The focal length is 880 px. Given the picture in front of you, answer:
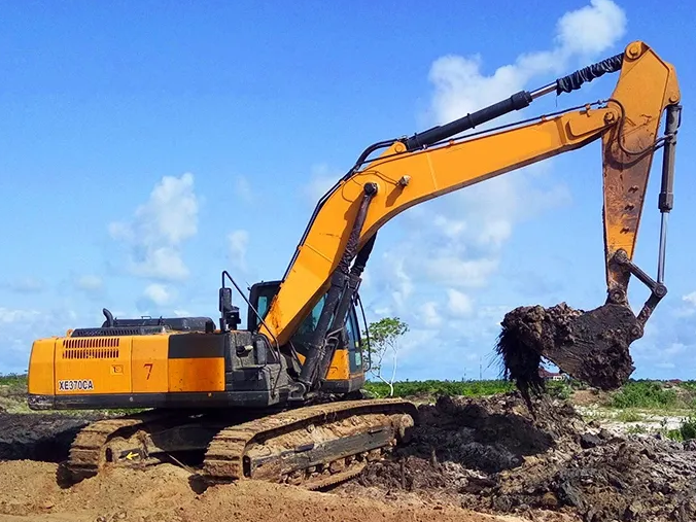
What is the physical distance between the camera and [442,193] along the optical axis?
11.6 meters

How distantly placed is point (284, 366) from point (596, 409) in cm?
1369

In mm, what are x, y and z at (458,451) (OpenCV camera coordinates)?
(1630, 2805, 13017)

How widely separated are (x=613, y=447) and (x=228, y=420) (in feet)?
17.4

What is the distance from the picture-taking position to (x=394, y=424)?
45.3 ft

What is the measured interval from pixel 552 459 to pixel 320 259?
416cm

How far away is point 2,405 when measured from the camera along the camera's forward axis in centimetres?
2904

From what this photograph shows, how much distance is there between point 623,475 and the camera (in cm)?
1039

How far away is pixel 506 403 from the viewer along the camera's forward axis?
51.7 ft

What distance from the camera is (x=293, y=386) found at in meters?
11.9

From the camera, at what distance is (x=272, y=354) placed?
38.6ft

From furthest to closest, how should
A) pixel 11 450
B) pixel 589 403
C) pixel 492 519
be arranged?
pixel 589 403 > pixel 11 450 > pixel 492 519

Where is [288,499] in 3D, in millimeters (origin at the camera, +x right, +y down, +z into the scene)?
(-616, 2487, 9203)

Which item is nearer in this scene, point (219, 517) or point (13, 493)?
point (219, 517)

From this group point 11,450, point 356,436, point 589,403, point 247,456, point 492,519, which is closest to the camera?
point 492,519

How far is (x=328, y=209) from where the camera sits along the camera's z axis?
474 inches

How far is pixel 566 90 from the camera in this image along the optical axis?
11.3 metres

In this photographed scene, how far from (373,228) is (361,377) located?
3000mm

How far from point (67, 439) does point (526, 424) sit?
7699 mm

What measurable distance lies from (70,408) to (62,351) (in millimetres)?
760

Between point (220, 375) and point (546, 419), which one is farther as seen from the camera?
point (546, 419)

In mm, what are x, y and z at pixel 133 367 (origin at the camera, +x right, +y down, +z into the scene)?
(-2804, 1385, 11545)
